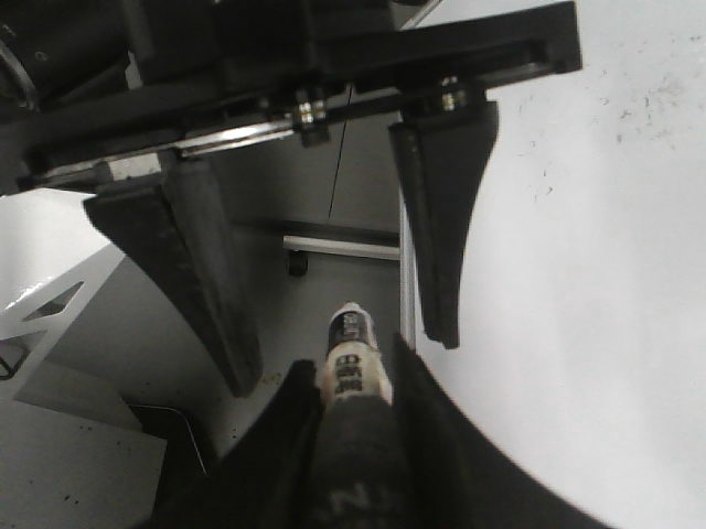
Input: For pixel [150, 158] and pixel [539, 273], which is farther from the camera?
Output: Pixel [539, 273]
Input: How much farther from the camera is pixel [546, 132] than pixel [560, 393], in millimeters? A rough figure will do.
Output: Roughly 97 millimetres
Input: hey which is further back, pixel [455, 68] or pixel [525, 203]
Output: Pixel [525, 203]
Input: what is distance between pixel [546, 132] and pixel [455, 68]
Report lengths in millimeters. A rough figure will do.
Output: Roughly 343 millimetres
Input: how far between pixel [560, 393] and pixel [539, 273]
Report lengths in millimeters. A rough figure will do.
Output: Roughly 92 millimetres
